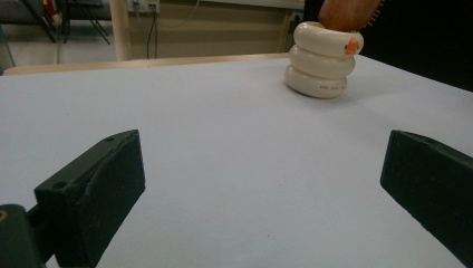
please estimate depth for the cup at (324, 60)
The depth is 34.9 cm.
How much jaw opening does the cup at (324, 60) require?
About 9.6 cm.
